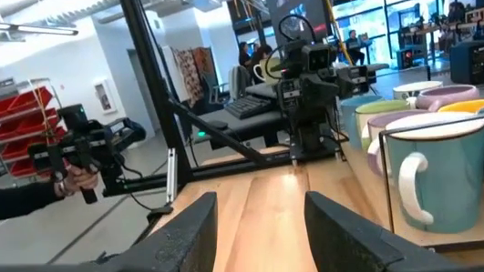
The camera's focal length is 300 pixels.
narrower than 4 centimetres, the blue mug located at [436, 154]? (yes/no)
No.
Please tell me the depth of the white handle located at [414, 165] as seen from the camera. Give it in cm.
29.7 centimetres.
